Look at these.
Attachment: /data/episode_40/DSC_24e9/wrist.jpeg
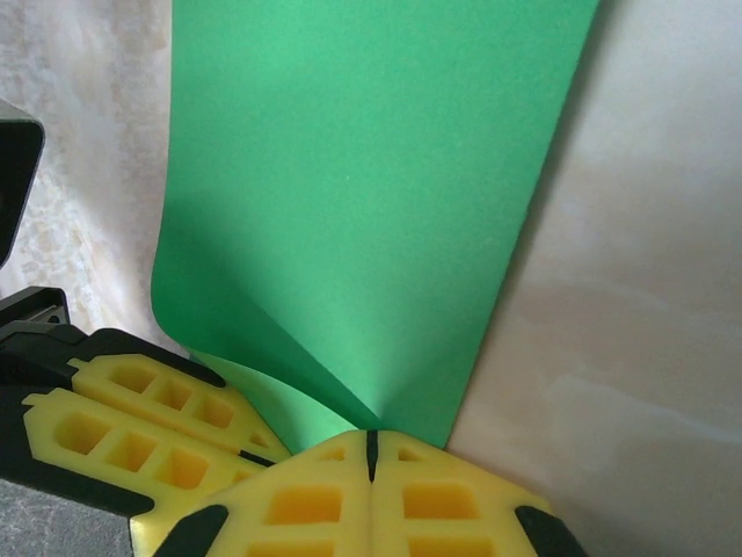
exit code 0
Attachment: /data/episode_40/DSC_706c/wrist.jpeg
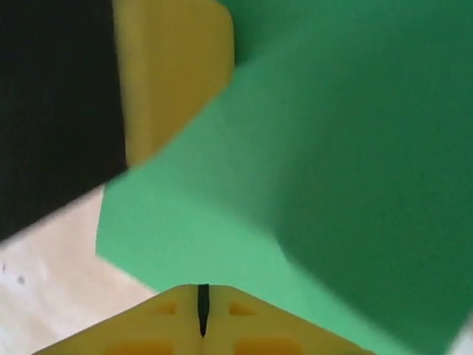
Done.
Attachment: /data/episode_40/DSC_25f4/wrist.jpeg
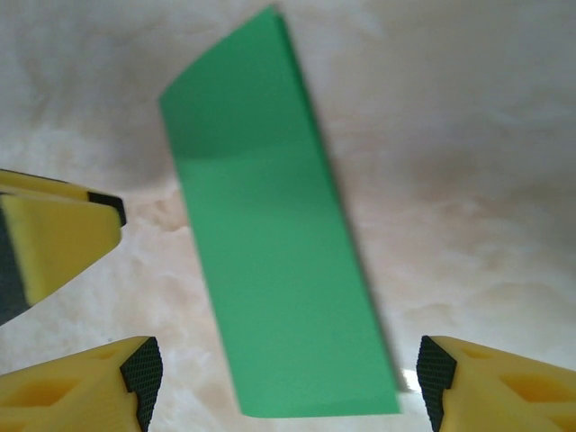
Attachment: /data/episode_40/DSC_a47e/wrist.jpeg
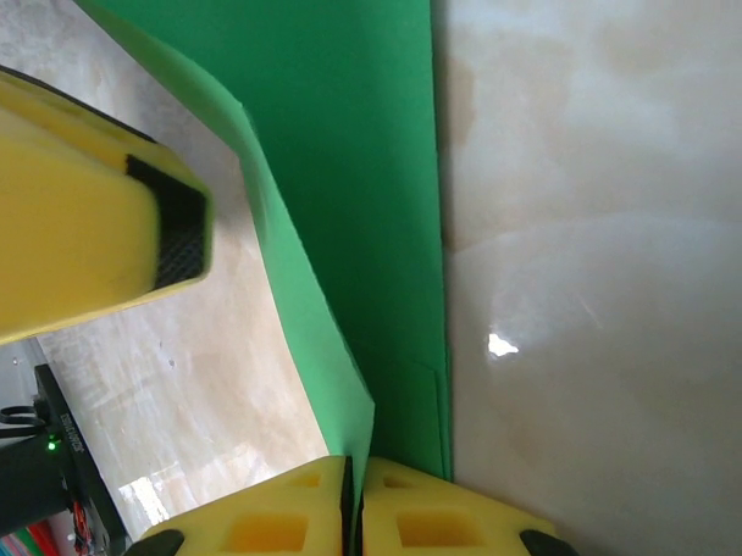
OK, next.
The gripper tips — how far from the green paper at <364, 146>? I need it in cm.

6.2 cm

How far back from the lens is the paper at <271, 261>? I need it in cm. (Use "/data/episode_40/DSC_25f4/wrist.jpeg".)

17.8 cm

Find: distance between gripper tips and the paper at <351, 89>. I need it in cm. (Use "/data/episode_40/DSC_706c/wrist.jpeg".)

5.4 cm

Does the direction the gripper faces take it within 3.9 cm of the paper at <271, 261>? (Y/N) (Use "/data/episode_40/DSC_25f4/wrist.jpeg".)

Y

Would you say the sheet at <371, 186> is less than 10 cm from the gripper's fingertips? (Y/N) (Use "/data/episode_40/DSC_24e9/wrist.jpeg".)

Y

